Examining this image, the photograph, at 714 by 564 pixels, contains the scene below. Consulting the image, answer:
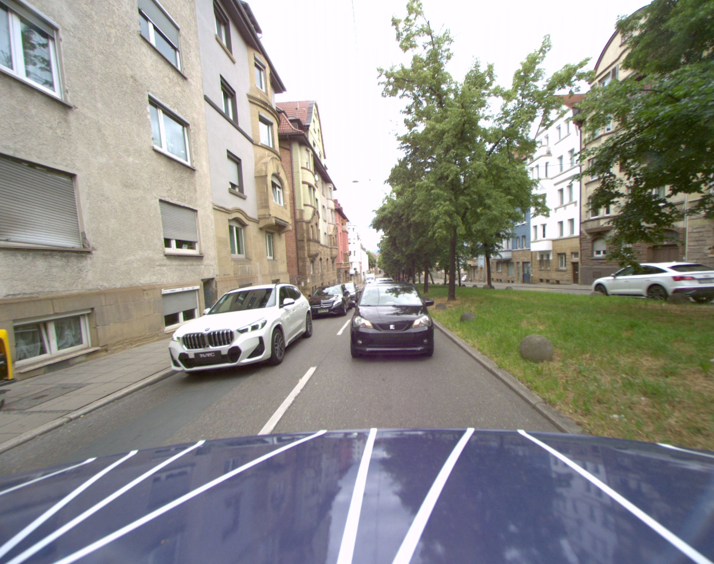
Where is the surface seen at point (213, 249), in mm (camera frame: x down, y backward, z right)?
(-1276, -11907, -5685)

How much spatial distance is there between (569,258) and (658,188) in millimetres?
22950

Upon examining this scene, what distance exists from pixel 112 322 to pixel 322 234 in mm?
26930

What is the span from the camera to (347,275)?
180 feet

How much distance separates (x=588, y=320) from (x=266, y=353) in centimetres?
728

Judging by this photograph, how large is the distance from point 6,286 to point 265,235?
40.9 ft

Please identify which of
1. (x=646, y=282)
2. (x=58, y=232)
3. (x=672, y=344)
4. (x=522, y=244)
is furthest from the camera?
(x=522, y=244)

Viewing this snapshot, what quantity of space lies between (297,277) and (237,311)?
1884 centimetres

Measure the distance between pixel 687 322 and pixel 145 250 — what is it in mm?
13305

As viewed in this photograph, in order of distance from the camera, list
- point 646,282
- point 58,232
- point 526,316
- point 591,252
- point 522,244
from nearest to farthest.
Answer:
1. point 58,232
2. point 526,316
3. point 646,282
4. point 591,252
5. point 522,244

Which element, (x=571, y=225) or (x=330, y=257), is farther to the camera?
(x=330, y=257)

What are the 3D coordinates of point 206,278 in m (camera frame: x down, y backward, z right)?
(-0.11, -11.51, -5.77)

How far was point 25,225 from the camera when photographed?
5987 mm

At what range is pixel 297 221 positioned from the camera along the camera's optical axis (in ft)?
84.4

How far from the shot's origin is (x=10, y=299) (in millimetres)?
5565

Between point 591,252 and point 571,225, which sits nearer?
point 591,252

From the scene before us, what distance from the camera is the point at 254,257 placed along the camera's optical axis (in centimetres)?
1567

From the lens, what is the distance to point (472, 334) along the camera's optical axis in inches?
263

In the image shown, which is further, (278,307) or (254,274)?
(254,274)

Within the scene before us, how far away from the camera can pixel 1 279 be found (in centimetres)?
551

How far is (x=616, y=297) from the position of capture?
10.4m

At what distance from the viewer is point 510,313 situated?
27.9ft

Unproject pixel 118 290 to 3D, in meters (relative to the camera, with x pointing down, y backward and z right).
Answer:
(0.23, -7.75, -6.05)
